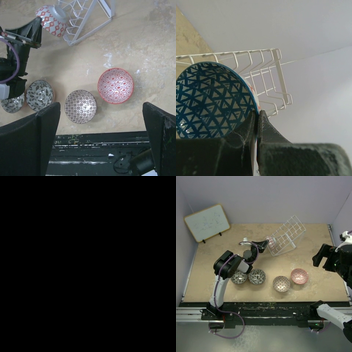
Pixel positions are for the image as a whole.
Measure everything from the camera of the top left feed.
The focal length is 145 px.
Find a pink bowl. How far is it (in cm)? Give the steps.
Location: (115, 85)
Edge pixels: (97, 85), (133, 85)
Span in the image = 133 - 97 = 36 px
Real span ≈ 11.8 cm
Depth = focal length · real span / span in the image = 145 · 11.8 / 36 = 47.5 cm
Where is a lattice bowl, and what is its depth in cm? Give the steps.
Location: (80, 106)
Edge pixels: (80, 90), (80, 123)
Span in the image = 123 - 90 = 33 px
Real span ≈ 11.3 cm
Depth = focal length · real span / span in the image = 145 · 11.3 / 33 = 49.7 cm
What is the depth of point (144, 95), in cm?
49.6
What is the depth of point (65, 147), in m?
0.548
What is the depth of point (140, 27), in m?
0.519
